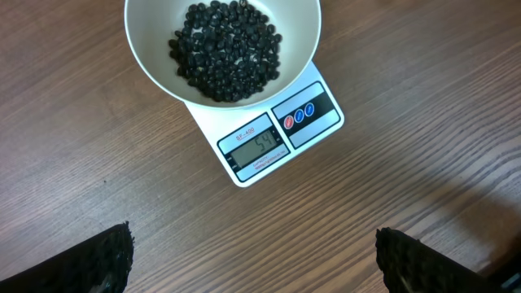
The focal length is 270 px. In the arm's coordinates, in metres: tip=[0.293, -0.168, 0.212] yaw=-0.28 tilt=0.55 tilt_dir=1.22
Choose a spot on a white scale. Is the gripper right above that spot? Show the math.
White scale: pixel (259, 135)
Going straight down, the gripper lands at: (251, 191)
Gap right in the picture ≈ 0.007 m
Gap up in the picture ≈ 0.066 m
Picture right, in the arm's axes = (cos(yaw), sin(yaw)) = (cos(-0.28), sin(-0.28)) = (0.961, -0.276)
Picture up, in the arm's axes = (-sin(yaw), cos(yaw)) = (0.276, 0.961)
Move = gap right × picture right + gap up × picture up = 0.007 × (0.961, -0.276) + 0.066 × (0.276, 0.961) = (0.025, 0.061) m
New position = tip + move = (0.293, -0.168) + (0.025, 0.061) = (0.318, -0.107) m
Length of the move = √(0.025² + 0.061²) = 0.066 m
Lined up (within 0.02 m)? 0.066 ≥ 0.02, so no
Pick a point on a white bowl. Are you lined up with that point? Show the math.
White bowl: pixel (155, 16)
Going straight down, the gripper lands at: (251, 191)
Gap right in the picture ≈ -0.098 m
Gap up in the picture ≈ 0.173 m
Picture right, in the arm's axes = (cos(yaw), sin(yaw)) = (cos(-0.28), sin(-0.28)) = (0.961, -0.276)
Picture up, in the arm's axes = (-sin(yaw), cos(yaw)) = (0.276, 0.961)
Move = gap right × picture right + gap up × picture up = -0.098 × (0.961, -0.276) + 0.173 × (0.276, 0.961) = (-0.046, 0.193) m
New position = tip + move = (0.293, -0.168) + (-0.046, 0.193) = (0.247, 0.025) m
Length of the move = √((-0.046)² + 0.193²) = 0.198 m
Lined up (within 0.02 m)? 0.198 ≥ 0.02, so no
